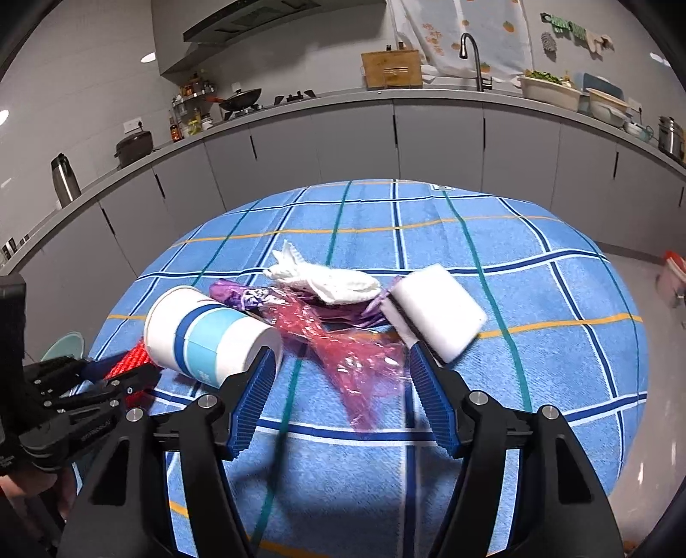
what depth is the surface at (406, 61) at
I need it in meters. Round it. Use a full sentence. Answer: From the viewpoint of this photo, the surface at (406, 61) is 1.14 meters away.
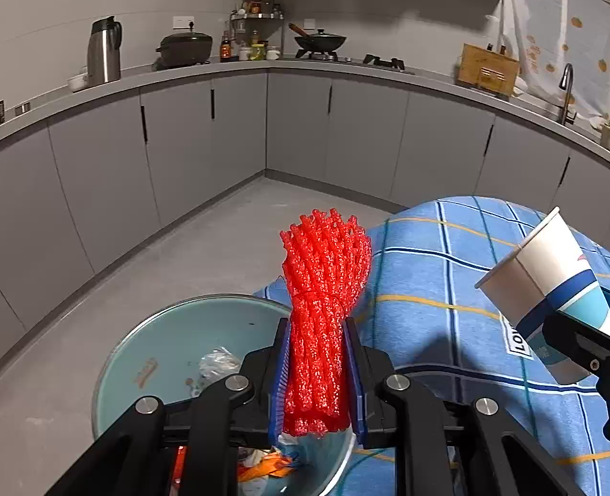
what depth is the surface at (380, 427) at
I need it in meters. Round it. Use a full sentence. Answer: From the viewpoint of this photo, the surface at (380, 427) is 0.06 meters away.
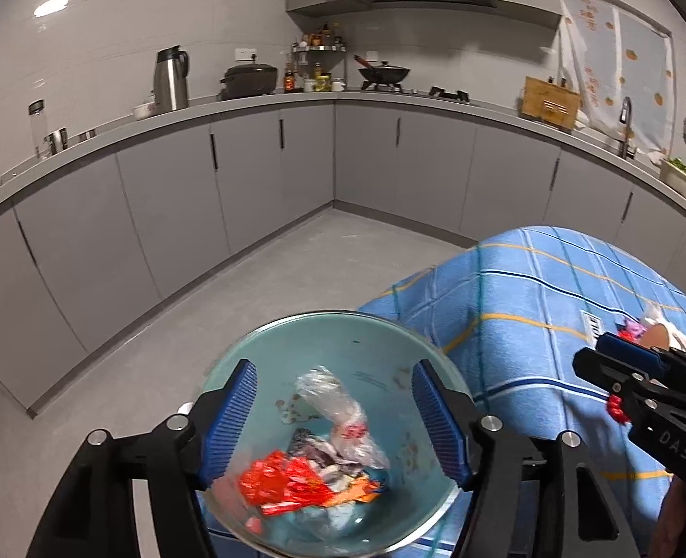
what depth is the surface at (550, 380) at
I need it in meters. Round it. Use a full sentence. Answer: From the viewpoint of this photo, the surface at (550, 380) is 0.19 meters away.
